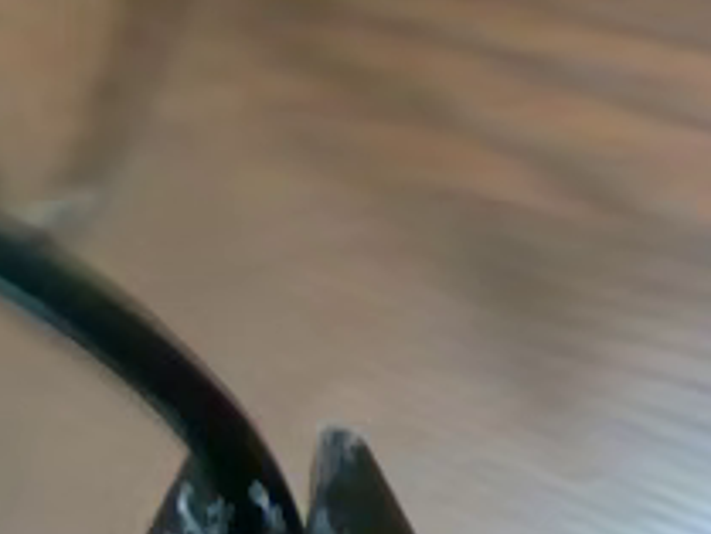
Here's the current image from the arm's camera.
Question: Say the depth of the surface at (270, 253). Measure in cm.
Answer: About 28.4 cm.

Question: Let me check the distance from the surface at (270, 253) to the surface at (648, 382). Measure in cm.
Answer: About 10.6 cm.

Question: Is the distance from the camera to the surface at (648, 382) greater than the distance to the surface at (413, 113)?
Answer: Nope.

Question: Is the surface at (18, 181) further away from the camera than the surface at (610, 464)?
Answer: Yep.

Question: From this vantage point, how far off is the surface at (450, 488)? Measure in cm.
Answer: About 24.6 cm.

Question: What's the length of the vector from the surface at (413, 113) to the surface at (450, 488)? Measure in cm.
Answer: About 8.3 cm.

